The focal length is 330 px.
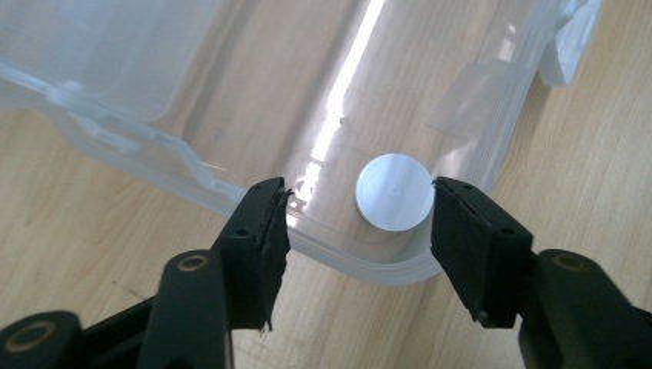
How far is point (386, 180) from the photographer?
0.223 m

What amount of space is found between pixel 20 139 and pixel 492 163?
0.320m

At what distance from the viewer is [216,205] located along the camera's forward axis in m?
0.139

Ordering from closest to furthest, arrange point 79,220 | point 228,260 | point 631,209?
point 228,260, point 631,209, point 79,220

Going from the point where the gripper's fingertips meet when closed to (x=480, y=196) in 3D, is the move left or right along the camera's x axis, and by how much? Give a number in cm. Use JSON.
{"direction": "right", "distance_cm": 3.1}

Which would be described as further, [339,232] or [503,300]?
[339,232]

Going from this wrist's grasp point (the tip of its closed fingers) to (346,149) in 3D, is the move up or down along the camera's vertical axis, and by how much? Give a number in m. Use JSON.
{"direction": "up", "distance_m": 0.031}

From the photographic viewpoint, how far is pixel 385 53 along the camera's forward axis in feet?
0.771

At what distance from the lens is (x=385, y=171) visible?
0.224 metres

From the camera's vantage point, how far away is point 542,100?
22.4 centimetres

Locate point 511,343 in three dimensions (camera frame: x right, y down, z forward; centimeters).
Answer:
(11.7, 10.0, 20.9)

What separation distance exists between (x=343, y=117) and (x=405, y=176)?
0.192 feet

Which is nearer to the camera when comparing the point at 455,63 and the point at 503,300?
the point at 503,300

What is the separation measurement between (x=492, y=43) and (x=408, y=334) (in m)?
0.204

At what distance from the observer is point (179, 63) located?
9.72 inches

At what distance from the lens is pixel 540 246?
21.4 cm

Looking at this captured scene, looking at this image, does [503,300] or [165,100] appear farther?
[165,100]

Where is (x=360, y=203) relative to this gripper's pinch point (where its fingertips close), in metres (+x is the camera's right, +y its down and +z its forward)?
(0.013, 0.005, 0.109)

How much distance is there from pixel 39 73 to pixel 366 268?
292 millimetres

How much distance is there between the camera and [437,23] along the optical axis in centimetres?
23.4

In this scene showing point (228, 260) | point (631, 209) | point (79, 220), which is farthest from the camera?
point (79, 220)

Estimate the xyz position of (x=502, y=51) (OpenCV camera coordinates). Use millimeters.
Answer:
(121, -92, 228)

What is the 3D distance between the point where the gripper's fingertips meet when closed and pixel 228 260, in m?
0.052

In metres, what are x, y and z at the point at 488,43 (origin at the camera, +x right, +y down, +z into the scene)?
(0.112, -0.098, 0.230)

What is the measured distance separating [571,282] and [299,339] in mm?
190

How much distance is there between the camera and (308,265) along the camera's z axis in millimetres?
224
